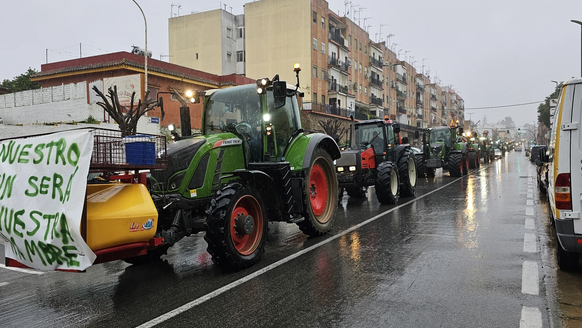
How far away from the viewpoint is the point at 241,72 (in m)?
50.6

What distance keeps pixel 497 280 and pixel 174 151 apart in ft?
13.3

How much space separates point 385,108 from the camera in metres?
68.0

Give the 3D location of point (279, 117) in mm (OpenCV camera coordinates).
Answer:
(-181, -720, 7239)

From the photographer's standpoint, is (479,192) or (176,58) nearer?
(479,192)

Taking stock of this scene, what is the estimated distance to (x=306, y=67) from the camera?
45.8m

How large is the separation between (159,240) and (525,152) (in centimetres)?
7943

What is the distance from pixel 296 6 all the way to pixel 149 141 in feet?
142

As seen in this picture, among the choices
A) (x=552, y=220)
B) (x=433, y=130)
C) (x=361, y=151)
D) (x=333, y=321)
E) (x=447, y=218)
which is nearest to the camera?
(x=333, y=321)

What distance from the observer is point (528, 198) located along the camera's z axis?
13.2 meters

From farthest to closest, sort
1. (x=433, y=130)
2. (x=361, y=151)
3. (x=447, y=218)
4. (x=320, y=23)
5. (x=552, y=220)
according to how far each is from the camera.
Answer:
(x=320, y=23), (x=433, y=130), (x=361, y=151), (x=447, y=218), (x=552, y=220)

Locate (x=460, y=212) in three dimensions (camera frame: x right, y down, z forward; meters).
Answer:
(3.80, 1.09, 10.53)

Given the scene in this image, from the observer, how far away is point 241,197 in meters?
5.67

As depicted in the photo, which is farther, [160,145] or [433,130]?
[433,130]

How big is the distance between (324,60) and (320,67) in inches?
55.2

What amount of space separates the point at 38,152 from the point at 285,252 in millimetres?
3590

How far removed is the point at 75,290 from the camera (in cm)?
513

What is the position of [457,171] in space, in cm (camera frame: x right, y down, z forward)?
(787, 34, 2226)

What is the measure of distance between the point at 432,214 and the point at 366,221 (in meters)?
1.74

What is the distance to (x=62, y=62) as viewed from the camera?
103 ft

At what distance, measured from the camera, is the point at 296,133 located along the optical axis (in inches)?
304

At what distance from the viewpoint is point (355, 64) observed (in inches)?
2284

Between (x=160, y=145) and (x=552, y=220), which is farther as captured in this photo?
(x=552, y=220)
